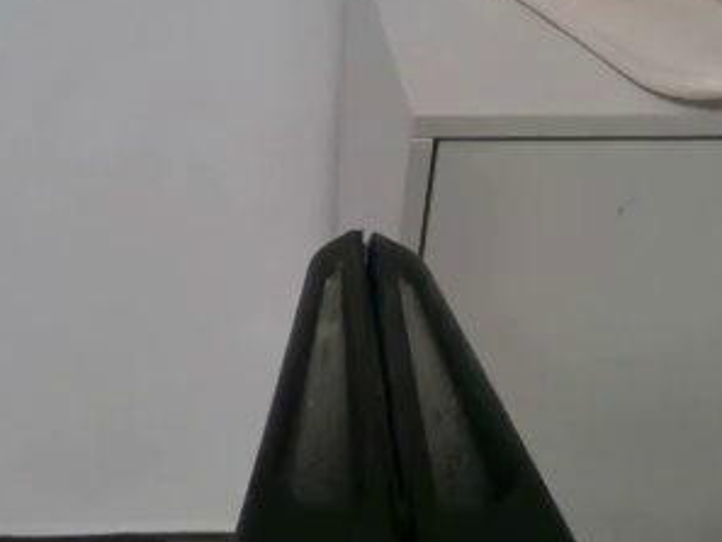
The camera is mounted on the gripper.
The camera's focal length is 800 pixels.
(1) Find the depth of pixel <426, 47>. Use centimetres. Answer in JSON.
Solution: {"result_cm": 38.3}
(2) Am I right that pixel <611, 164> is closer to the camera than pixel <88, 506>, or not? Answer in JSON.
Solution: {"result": true}
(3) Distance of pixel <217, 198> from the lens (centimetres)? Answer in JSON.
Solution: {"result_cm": 69.0}
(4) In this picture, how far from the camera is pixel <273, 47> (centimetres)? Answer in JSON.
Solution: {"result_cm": 62.0}
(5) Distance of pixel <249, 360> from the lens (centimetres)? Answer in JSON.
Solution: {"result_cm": 80.8}
